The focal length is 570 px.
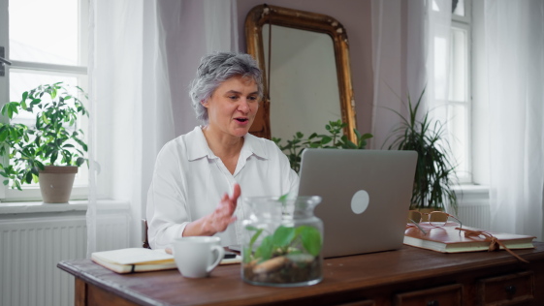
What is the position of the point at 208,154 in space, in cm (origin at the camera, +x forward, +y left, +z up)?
(200, 22, -1)

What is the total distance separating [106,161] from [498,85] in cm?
287

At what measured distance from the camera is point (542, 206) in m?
4.35

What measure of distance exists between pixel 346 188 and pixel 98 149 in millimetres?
1423

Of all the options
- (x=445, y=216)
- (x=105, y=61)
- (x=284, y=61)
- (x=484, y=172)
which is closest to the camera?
(x=445, y=216)

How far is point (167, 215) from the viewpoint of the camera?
5.89ft

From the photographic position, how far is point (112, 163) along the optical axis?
2563 mm

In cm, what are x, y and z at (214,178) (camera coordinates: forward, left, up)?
(200, 20, -9)

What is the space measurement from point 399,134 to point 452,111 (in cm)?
99

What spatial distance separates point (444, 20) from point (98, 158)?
2.49 meters

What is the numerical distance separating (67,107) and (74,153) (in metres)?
0.22

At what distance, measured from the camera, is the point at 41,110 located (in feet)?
8.90

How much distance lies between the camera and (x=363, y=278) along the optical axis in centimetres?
124

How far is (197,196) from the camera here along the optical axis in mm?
1963

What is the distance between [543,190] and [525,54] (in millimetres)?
1035

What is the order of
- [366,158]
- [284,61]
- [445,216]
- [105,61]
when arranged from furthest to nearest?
[284,61], [105,61], [445,216], [366,158]

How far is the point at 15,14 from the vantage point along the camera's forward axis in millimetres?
2727

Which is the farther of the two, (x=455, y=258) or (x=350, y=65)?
(x=350, y=65)

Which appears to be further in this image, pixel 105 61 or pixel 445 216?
pixel 105 61

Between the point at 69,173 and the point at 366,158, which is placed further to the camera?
the point at 69,173

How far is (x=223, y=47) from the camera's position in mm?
2808

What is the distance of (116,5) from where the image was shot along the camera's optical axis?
2579 mm

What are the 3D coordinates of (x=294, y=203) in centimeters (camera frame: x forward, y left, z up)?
(117, -5, -10)
